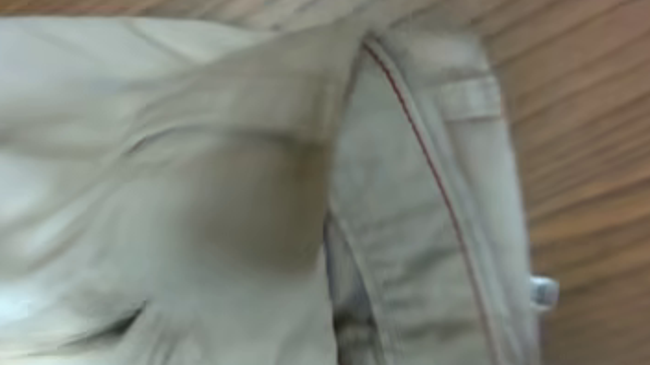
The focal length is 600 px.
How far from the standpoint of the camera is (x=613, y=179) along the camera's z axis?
0.700 feet

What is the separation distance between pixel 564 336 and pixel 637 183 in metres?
0.06

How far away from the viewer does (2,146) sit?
0.709 ft

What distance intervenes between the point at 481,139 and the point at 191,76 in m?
0.10

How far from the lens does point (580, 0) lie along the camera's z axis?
0.678 feet

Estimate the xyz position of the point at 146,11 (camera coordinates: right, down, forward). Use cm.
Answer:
(-6.3, -6.0, 21.0)

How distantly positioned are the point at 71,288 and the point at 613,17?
0.690ft

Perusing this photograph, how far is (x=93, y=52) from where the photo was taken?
21.2cm

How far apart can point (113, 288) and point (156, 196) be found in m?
0.04

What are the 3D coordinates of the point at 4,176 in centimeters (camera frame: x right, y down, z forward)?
(-12.2, -0.3, 21.6)

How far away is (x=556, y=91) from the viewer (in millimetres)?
210

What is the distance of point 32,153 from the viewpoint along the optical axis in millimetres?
216

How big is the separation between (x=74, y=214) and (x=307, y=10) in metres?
0.11

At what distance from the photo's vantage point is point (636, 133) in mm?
211

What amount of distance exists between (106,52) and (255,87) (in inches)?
2.25

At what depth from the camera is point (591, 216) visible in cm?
21.5

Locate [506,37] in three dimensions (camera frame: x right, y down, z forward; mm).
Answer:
(59, -47, 208)

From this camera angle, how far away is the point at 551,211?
21.5 centimetres
